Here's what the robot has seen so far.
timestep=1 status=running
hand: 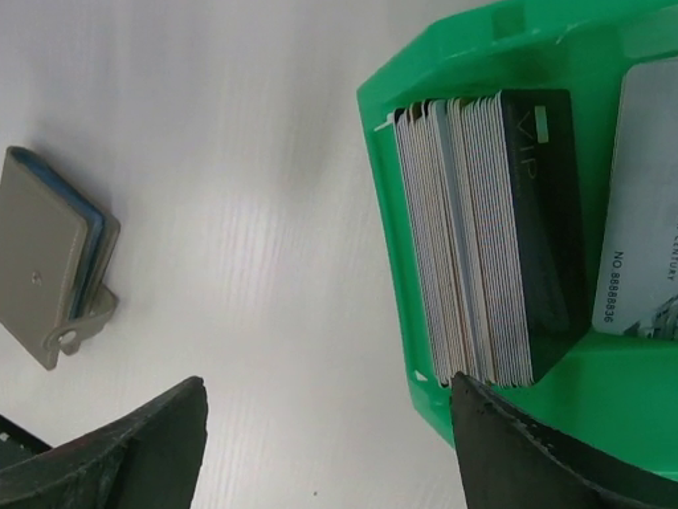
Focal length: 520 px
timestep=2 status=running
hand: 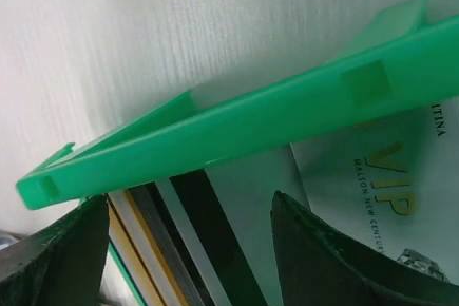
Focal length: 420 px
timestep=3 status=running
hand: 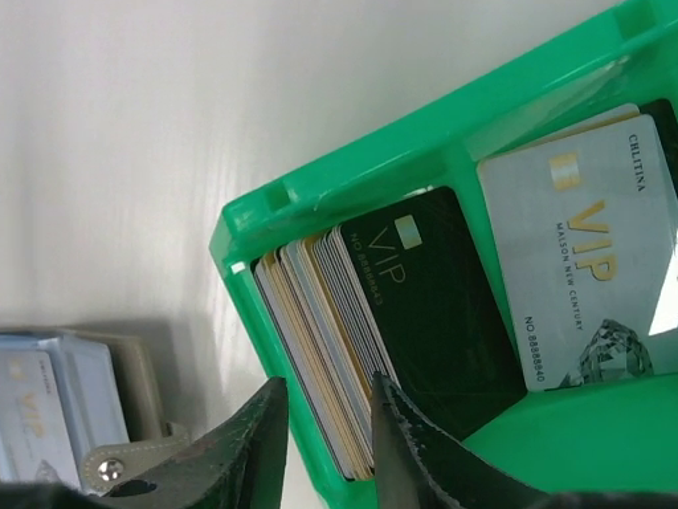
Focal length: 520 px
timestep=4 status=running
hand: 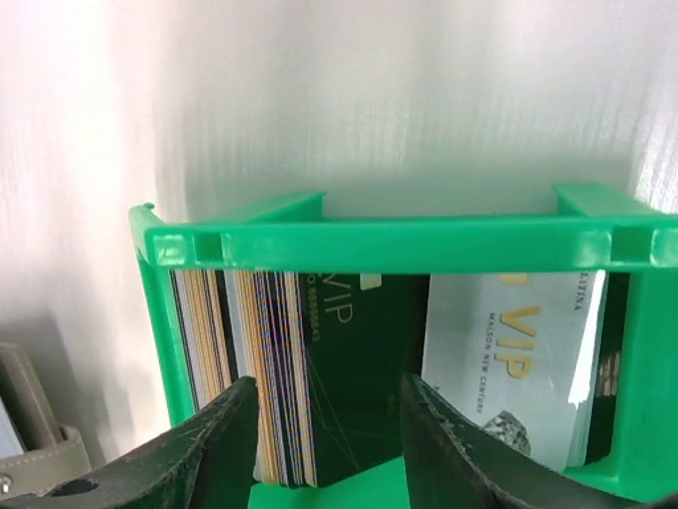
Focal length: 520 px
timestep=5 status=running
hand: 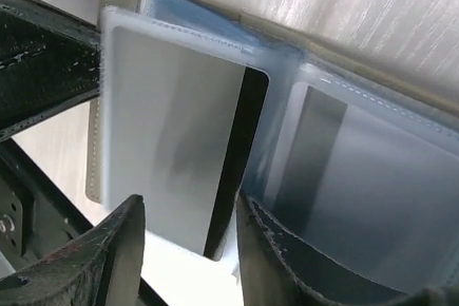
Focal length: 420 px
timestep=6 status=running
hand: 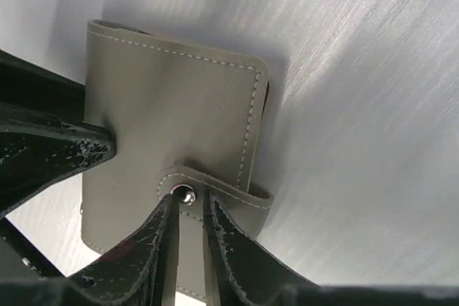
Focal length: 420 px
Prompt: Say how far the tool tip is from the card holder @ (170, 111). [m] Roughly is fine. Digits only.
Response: 0.03

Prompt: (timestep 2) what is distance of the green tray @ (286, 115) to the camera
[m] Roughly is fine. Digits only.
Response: 0.08

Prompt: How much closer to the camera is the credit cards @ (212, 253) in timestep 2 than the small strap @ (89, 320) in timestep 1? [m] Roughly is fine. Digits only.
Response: 0.14

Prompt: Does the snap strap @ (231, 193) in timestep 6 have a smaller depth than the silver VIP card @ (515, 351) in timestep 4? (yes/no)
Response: Yes.

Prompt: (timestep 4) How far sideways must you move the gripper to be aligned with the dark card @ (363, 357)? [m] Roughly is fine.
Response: 0.01 to the right

